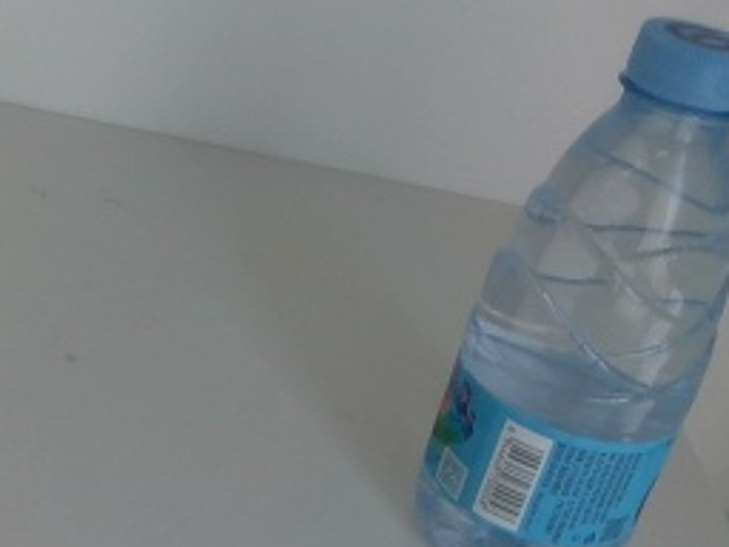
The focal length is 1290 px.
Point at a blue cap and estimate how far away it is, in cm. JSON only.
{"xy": [696, 64], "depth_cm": 31.6}
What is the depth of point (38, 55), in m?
0.621
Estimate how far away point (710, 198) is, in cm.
33.8
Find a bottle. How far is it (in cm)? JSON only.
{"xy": [607, 286], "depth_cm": 34.3}
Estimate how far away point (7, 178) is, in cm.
56.5
